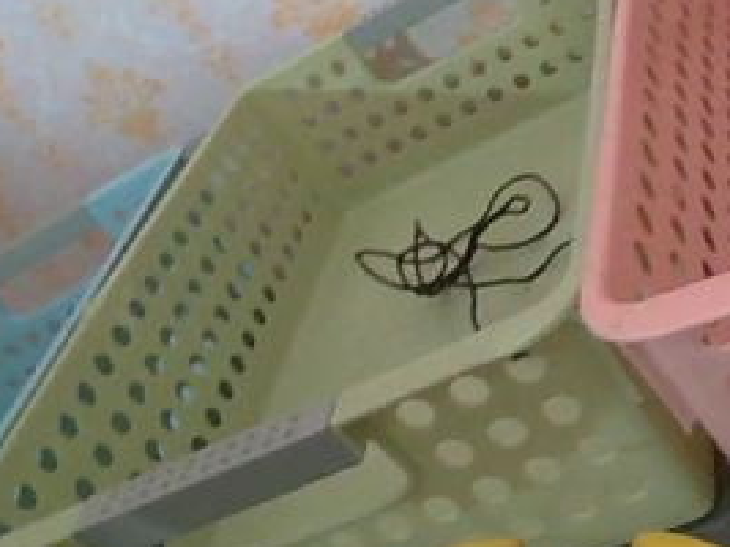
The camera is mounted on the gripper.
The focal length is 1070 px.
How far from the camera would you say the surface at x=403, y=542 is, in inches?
I'd estimate 11.0 in.
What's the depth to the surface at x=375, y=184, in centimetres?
Roughly 53.8 cm.
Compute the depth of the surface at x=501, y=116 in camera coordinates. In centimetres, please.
Looks like 50.2 cm.
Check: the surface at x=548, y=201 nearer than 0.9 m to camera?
yep
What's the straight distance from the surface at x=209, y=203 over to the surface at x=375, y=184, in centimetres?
About 9.5 cm.
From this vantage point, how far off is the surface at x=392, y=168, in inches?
21.0 in.
